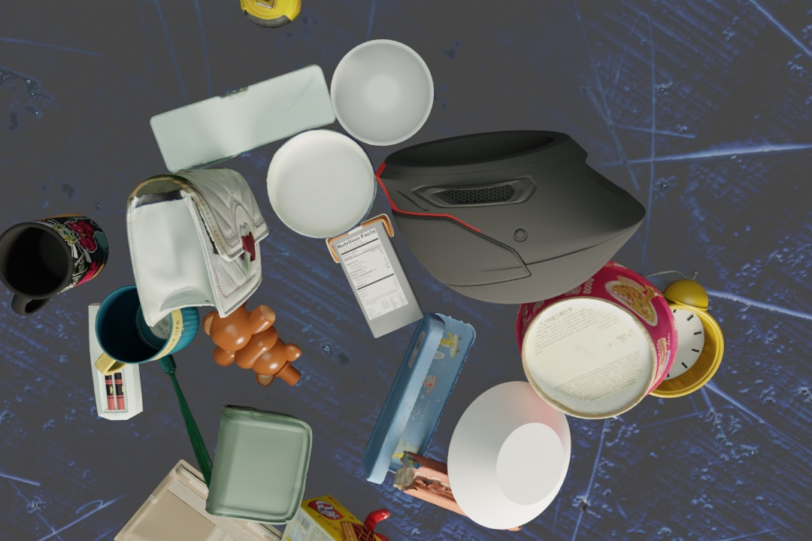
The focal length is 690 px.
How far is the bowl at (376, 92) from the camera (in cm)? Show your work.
Edge pixels: (381, 39), (381, 146)
Real span ≈ 11.7 cm
Span in pixels = 146 − 39 = 107 px
Distance from the camera = focal length × real span ÷ span in pixels = 690 × 11.7 ÷ 107 = 75.4 cm
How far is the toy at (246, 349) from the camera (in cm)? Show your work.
Edge pixels: (213, 351), (301, 351)
Real span ≈ 10.3 cm
Span in pixels = 301 − 213 = 88 px
Distance from the camera = focal length × real span ÷ span in pixels = 690 × 10.3 ÷ 88 = 80.8 cm
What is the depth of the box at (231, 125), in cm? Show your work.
Edge pixels: (158, 147), (328, 93)
Real span ≈ 19.7 cm
Span in pixels = √((328 − 158)² + (147 − 93)²) = 178 px
Distance from the camera = focal length × real span ÷ span in pixels = 690 × 19.7 ÷ 178 = 76.4 cm
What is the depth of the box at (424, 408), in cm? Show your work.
Edge pixels: (451, 317), (377, 484)
Real span ≈ 21.3 cm
Span in pixels = √((451 − 377)² + (484 − 317)²) = 183 px
Distance from the camera = focal length × real span ÷ span in pixels = 690 × 21.3 ÷ 183 = 80.3 cm
